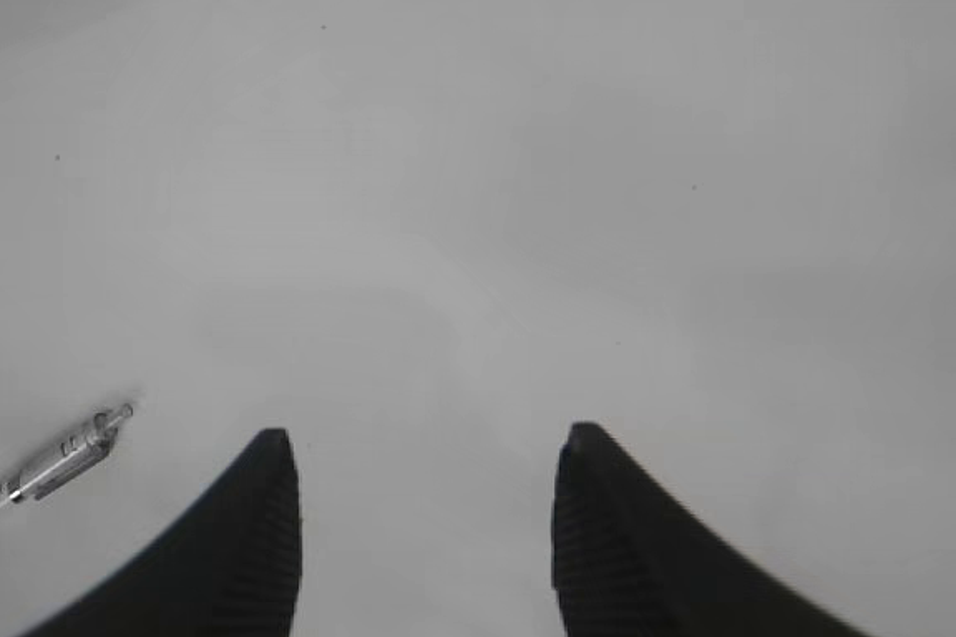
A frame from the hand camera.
- remaining fingertip advance to the pen at x=17, y=488?
- 170 millimetres
- how far should the hand go to the side and up or down to be in front of the pen at x=17, y=488
- left: 159 millimetres; down: 139 millimetres
